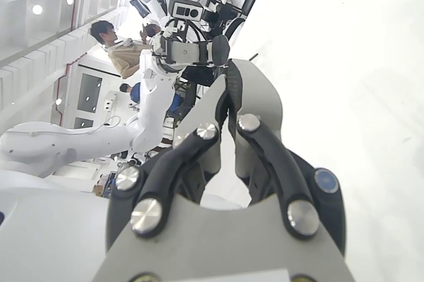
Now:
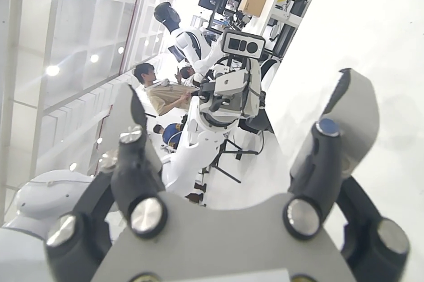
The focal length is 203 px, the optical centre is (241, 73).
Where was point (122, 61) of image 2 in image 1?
[73, 14]
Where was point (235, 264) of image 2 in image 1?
on the gripper
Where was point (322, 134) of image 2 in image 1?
moved
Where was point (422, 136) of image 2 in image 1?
[331, 76]
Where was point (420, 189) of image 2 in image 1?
[324, 108]
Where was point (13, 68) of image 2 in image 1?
out of view
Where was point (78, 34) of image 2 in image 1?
out of view
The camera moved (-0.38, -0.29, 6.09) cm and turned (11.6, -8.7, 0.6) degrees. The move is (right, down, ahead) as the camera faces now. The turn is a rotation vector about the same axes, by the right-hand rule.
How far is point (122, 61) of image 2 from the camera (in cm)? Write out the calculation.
Same point in image 1: (73, 14)
Lens distortion: small
With the camera's turn undone = (73, 14) rotated by (-11.6, 8.7, -0.6) degrees = (124, 62)
Shift in x = 124 - 122 = 2 px, too small to triangulate
Estimated depth: about 533.2 cm
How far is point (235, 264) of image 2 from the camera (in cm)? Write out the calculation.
Same point in image 1: it moves with the camera, so can't triangulate
Estimated depth: about 5.4 cm
